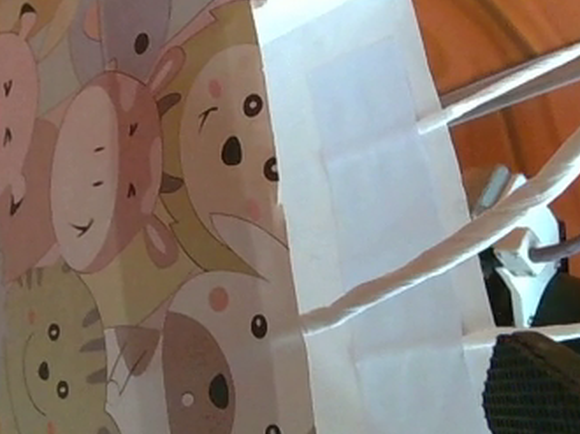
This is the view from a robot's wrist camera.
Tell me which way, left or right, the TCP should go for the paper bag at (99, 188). left
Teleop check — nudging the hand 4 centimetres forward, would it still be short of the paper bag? yes
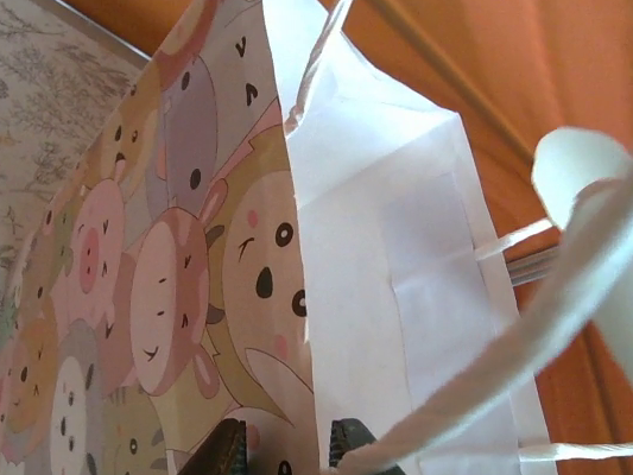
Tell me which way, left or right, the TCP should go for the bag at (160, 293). left
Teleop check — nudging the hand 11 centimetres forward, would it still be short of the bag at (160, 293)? no
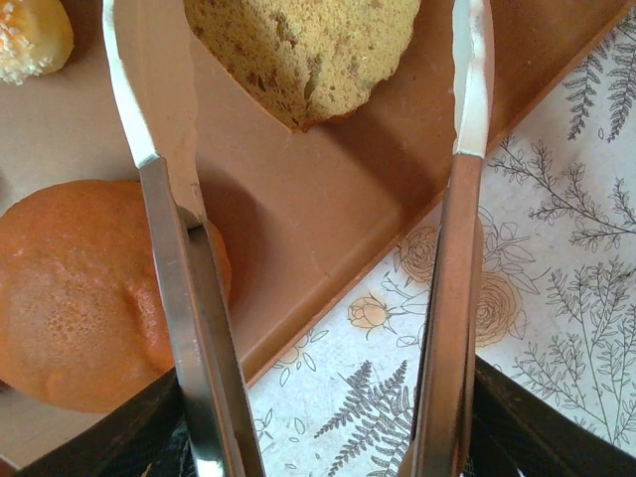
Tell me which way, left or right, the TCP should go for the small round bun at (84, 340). left
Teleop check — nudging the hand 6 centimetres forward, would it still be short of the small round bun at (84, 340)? no
